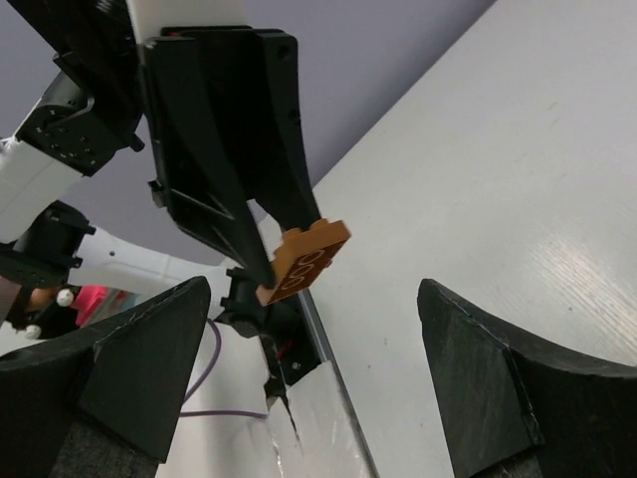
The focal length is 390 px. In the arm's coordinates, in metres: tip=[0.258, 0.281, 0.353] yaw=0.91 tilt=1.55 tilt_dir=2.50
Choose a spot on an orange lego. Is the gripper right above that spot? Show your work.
Orange lego: at (306, 253)
Going straight down, the gripper lands at: (564, 434)
Offset right in the image ≈ -0.010 m
Offset up in the image ≈ 0.023 m
Image right, in the arm's axes = (cos(yaw), sin(yaw)) = (cos(0.91), sin(0.91)) = (0.614, 0.790)
Image up, in the arm's axes = (-sin(yaw), cos(yaw)) = (-0.790, 0.614)
Move = offset right × image right + offset up × image up = -0.010 × (0.614, 0.790) + 0.023 × (-0.790, 0.614) = (-0.024, 0.006) m
New position = tip + move = (0.258, 0.281) + (-0.024, 0.006) = (0.234, 0.287) m
Length of the move = √((-0.024)² + 0.006²) = 0.025 m
Lined up (within 0.02 m)? 0.025 ≥ 0.02, so no
